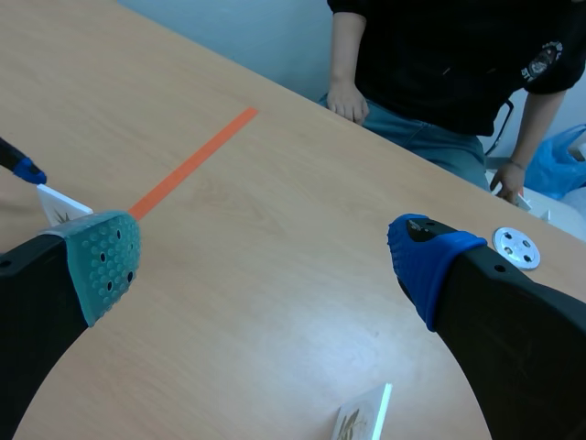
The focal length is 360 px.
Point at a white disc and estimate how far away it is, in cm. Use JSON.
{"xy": [516, 246], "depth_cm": 56.6}
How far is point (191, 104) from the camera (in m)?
0.583
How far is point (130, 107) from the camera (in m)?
0.543
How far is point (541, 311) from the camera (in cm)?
6.4
